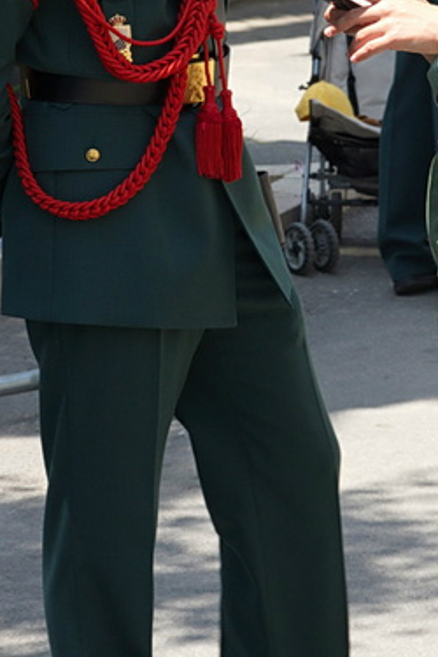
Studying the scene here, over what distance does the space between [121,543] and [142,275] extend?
435mm

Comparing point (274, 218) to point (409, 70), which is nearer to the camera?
point (274, 218)

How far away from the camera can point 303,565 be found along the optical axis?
3.49 m

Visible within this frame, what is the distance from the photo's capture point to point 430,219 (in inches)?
124

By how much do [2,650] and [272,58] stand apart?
7103 mm

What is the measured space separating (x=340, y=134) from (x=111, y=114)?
4390 millimetres

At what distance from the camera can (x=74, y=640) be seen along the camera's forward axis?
333cm

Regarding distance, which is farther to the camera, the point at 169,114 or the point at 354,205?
the point at 354,205

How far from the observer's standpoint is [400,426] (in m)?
5.81

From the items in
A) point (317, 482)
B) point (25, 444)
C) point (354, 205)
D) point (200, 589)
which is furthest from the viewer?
point (354, 205)

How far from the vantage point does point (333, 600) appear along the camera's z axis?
11.6 feet

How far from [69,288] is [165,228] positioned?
0.59 feet

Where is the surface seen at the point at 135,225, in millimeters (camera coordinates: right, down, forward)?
(-131, -163, 3238)

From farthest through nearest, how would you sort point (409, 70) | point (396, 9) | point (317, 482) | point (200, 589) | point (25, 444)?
point (409, 70), point (25, 444), point (200, 589), point (317, 482), point (396, 9)

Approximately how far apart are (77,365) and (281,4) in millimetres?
10102

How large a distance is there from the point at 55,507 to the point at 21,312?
1.05ft

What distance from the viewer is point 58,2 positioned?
3176mm

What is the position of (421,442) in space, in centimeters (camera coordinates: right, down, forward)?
(56, 31, 567)

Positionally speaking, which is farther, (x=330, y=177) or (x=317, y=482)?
(x=330, y=177)

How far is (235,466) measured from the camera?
3.44 metres

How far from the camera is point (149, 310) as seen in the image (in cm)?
320

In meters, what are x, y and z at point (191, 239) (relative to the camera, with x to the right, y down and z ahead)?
(-0.04, -0.14, 3.26)

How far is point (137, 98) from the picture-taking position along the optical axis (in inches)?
127
